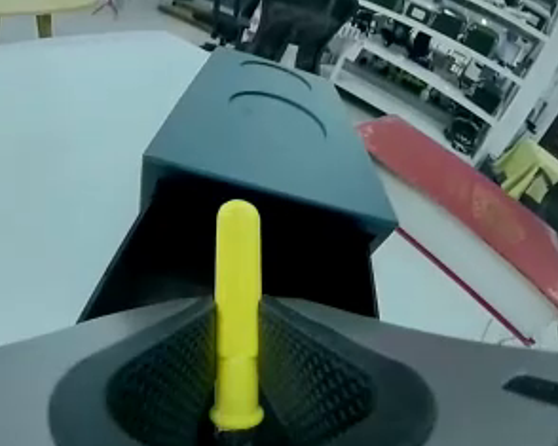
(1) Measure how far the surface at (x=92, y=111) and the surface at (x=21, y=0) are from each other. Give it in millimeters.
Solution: 1046 millimeters or so.
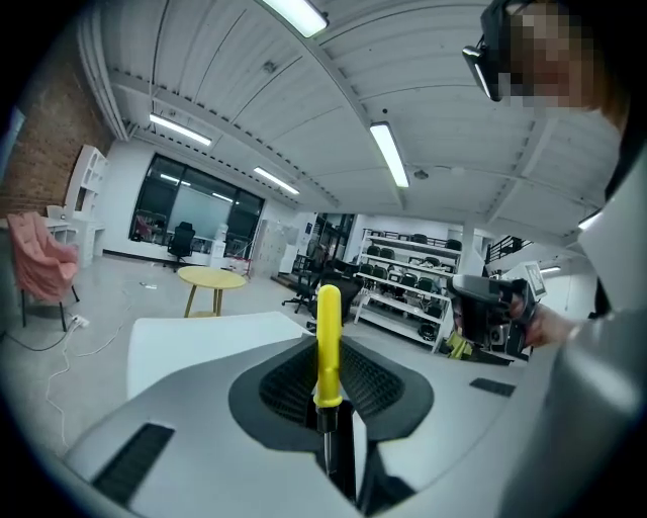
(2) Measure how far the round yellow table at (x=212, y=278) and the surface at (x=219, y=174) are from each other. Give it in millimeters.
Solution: 4241 millimeters or so.
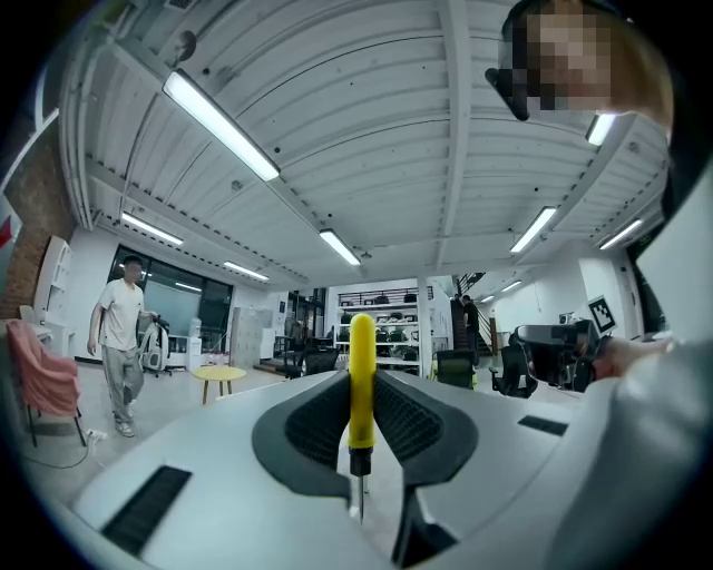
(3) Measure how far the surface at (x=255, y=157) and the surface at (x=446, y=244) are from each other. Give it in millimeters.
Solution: 3075 millimeters or so.
